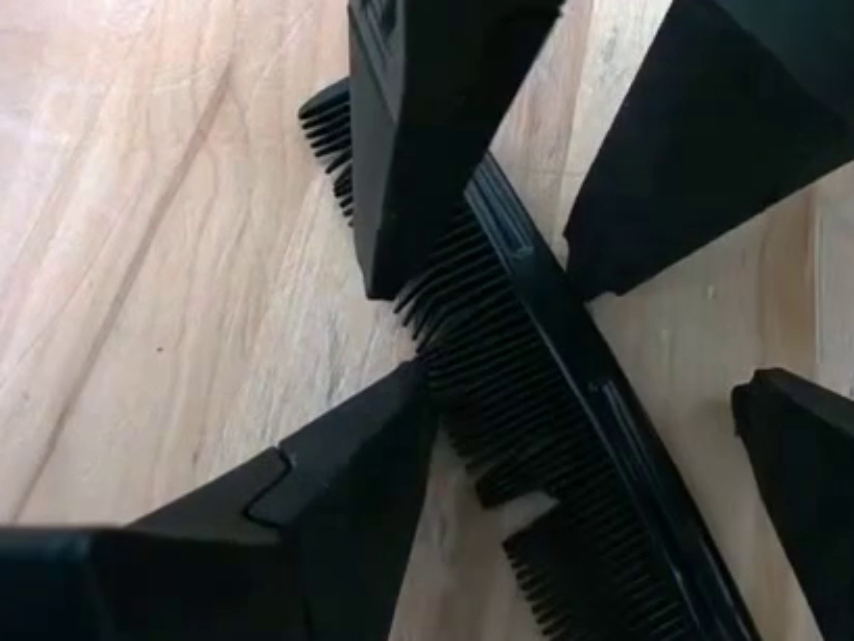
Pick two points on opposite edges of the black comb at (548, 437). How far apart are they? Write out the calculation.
Physical size ≈ 2.9 cm
Edge pixels: (473, 475), (633, 395)
Size in the image = √((633 - 473)² + (475 - 395)²) = 179 px
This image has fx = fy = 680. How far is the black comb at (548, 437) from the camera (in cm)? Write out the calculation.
Depth = focal length · physical size / size in the image = 680 · 2.9 / 179 = 11.0 cm
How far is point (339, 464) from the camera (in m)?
0.070
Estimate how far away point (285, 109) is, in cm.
12.9
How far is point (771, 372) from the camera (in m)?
0.101
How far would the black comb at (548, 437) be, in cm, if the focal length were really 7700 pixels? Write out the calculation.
Depth = focal length · physical size / size in the image = 7700 · 2.9 / 179 = 124.7 cm
